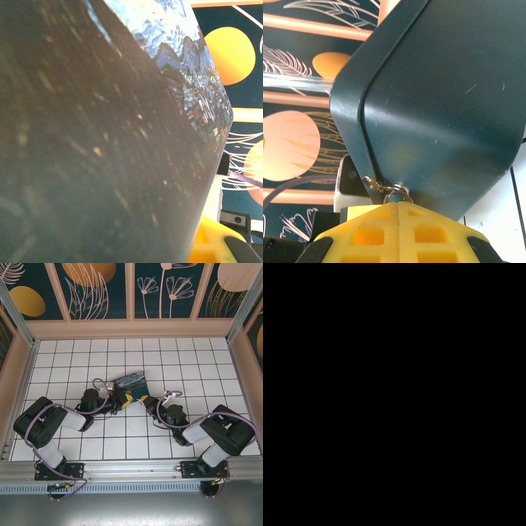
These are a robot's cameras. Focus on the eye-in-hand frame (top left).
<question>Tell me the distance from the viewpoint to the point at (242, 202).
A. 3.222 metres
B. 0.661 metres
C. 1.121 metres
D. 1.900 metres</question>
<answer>B</answer>
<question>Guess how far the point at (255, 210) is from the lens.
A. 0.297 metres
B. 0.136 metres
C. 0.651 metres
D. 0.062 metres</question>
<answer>C</answer>
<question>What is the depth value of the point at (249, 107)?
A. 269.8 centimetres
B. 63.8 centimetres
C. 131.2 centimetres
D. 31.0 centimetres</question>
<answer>B</answer>
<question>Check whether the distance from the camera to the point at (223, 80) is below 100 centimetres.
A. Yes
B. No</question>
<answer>A</answer>
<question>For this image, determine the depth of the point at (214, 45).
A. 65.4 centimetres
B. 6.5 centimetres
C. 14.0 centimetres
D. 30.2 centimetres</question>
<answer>A</answer>
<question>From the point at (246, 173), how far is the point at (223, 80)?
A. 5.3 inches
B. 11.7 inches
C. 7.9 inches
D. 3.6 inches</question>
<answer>B</answer>
